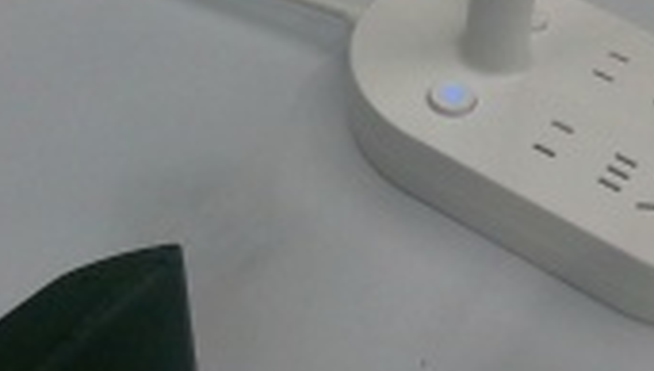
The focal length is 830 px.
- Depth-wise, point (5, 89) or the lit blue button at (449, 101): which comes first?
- the lit blue button at (449, 101)
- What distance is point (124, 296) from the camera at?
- roughly 8.0 centimetres
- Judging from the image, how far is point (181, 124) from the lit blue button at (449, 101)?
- roughly 10.0 centimetres
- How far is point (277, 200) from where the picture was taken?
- roughly 29.5 centimetres
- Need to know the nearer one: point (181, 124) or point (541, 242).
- point (541, 242)
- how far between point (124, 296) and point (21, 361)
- roughly 1.1 centimetres
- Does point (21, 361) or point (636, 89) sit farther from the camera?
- point (636, 89)
